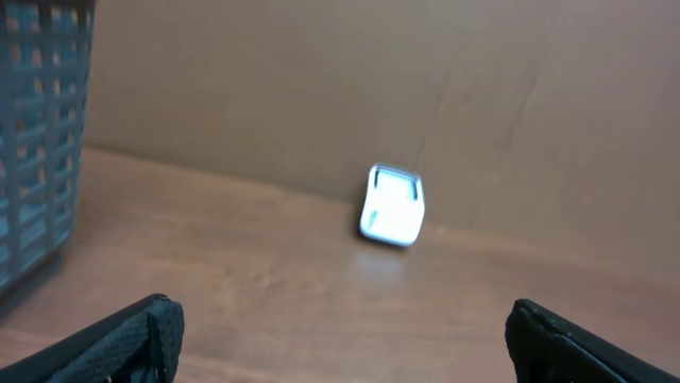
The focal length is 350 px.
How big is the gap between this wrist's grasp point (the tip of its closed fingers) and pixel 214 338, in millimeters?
261

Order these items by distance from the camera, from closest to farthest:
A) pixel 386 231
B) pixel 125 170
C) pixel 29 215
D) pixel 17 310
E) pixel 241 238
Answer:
pixel 29 215 < pixel 17 310 < pixel 241 238 < pixel 386 231 < pixel 125 170

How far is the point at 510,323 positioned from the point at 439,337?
31.6cm

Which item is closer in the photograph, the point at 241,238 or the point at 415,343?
the point at 415,343

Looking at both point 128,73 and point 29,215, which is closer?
point 29,215

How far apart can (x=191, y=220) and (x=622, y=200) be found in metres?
0.768

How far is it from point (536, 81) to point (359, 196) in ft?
1.172

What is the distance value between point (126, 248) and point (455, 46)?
54.1 centimetres

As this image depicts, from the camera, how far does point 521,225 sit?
0.677m

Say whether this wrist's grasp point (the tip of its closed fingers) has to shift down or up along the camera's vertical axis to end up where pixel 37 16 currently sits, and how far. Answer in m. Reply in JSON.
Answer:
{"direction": "up", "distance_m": 0.146}

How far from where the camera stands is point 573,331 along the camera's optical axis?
0.073m

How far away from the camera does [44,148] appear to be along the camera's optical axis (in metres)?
0.253

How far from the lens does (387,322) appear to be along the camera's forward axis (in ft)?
1.256

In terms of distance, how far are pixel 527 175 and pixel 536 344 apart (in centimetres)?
63.0

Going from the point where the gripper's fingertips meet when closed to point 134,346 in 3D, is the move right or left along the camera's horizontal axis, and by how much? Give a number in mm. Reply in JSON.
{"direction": "left", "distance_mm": 47}

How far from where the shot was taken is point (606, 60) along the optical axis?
21.83 inches

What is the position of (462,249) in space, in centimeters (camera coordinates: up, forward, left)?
(-9.6, 58.5, -20.4)

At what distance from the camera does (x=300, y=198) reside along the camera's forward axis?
0.616m

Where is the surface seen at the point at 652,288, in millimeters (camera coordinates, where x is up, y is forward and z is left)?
(-177, 627, -570)

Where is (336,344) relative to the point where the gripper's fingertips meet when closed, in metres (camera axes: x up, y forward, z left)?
(-0.115, 0.242, 0.005)

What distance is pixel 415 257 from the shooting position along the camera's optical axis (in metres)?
0.526

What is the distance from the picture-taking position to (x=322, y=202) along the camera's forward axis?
61.9 cm

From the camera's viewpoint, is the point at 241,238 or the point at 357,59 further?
the point at 357,59

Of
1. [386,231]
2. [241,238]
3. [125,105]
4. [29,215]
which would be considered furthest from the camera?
[125,105]

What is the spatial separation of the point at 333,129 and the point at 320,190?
0.120 m

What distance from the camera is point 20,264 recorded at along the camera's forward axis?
0.268 m

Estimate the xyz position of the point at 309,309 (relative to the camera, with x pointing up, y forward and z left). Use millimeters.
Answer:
(-126, 373, 36)
